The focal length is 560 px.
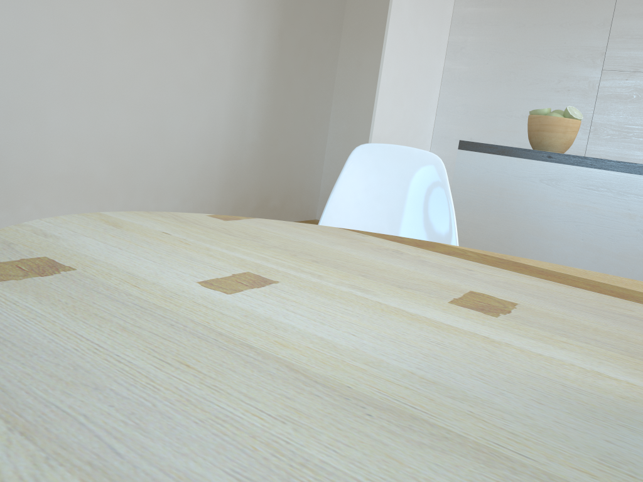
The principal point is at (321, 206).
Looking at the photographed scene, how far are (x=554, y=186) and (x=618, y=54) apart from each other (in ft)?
6.52

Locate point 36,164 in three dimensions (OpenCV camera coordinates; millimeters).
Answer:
(-1619, -234, 3152)

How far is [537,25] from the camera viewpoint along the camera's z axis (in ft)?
12.7

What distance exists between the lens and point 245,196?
470 centimetres

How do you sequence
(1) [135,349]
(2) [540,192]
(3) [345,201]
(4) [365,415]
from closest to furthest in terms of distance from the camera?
(4) [365,415] → (1) [135,349] → (3) [345,201] → (2) [540,192]

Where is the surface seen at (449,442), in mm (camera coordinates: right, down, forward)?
(83, 154, 361)

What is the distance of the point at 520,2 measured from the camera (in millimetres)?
3917

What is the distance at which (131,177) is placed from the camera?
3709 millimetres

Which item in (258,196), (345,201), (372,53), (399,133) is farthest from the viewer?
(372,53)

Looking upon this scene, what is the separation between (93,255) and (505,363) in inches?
18.9

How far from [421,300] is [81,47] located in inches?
124

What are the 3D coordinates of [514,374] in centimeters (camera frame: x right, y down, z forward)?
(17, 15, 49)

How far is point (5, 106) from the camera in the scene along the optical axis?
295 cm

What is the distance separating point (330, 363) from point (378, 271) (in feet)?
1.14

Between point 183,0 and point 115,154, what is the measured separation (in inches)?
45.4

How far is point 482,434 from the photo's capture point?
377mm

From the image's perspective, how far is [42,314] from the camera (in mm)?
474

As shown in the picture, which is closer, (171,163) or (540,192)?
(540,192)

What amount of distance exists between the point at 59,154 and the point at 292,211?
2448 mm

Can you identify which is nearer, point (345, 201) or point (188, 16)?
point (345, 201)

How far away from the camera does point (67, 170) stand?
3318 mm

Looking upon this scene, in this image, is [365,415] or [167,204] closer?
[365,415]

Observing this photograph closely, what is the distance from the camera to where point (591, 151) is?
3.71m
